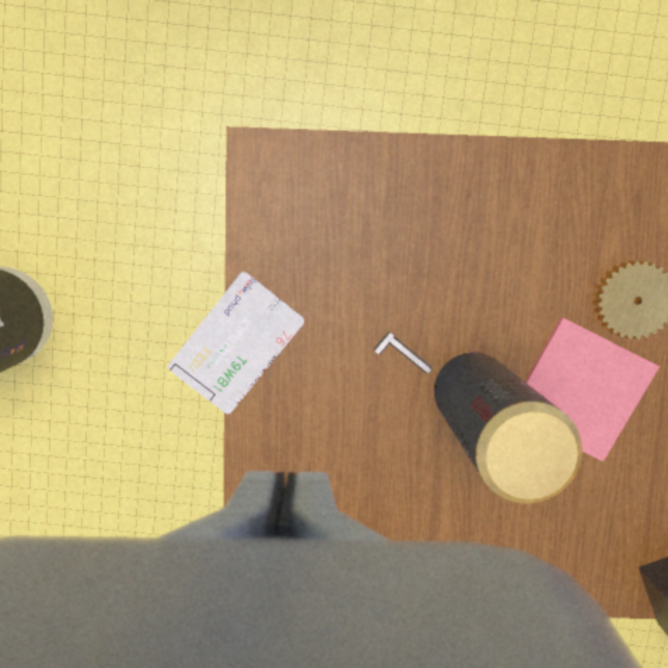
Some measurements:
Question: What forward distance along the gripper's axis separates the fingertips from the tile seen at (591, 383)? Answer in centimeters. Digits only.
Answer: 30.9

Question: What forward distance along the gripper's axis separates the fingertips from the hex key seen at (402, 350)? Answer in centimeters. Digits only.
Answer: 30.6

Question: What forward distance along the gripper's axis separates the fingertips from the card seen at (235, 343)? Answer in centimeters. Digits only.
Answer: 30.8

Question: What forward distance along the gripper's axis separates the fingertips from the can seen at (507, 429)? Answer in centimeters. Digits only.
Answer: 17.8

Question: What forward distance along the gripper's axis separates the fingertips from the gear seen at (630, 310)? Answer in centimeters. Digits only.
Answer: 30.6

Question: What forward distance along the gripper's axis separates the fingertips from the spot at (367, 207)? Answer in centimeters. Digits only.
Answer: 31.3

